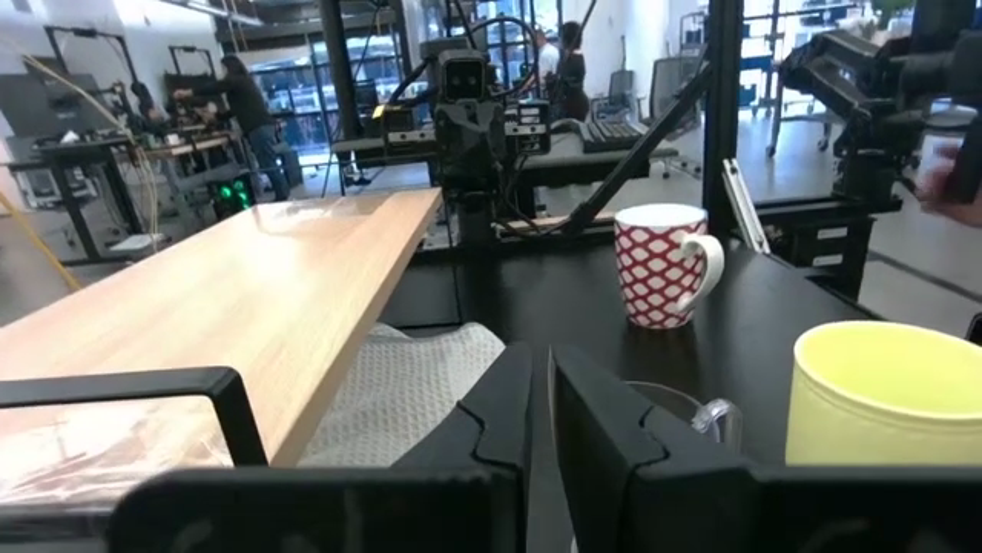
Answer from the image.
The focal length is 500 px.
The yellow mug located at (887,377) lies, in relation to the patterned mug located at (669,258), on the right side of it in the image.
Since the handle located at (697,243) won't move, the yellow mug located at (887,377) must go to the left in the image to meet it.
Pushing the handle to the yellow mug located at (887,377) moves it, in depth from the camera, closer
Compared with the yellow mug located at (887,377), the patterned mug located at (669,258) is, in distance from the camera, farther.
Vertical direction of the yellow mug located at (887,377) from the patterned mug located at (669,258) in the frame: down
